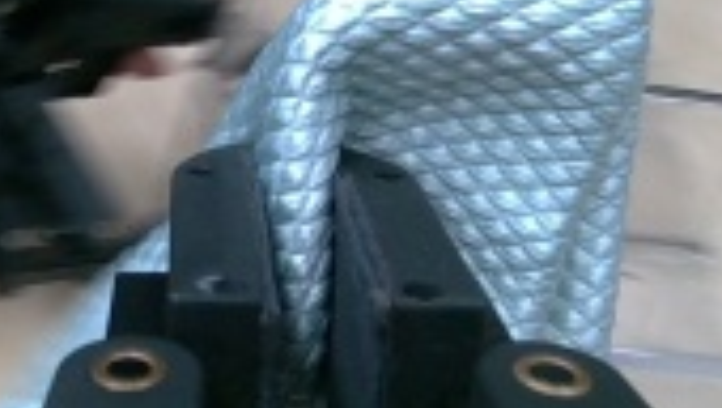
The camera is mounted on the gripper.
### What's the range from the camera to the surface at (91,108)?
36.6 centimetres

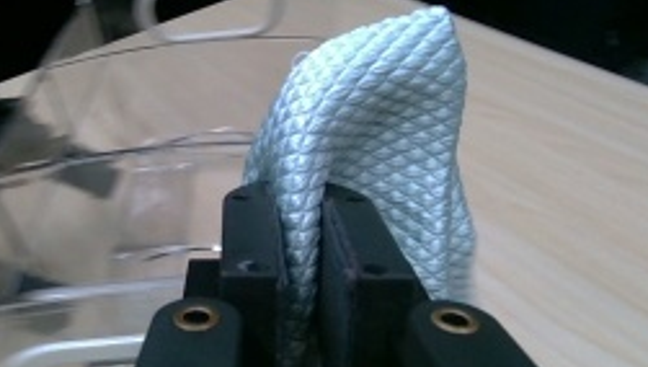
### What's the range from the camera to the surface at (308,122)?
9.3 centimetres

